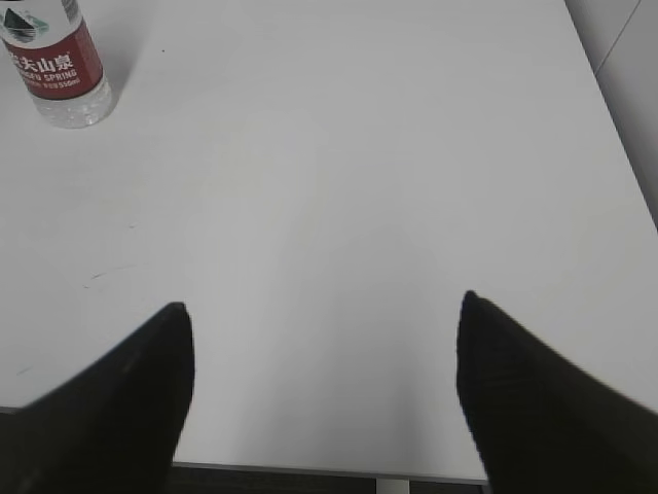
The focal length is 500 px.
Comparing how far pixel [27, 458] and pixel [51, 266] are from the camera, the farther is pixel [51, 266].
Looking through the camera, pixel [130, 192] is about 394 mm away.
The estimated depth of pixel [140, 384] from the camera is 89 mm.
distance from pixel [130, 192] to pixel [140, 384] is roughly 333 mm
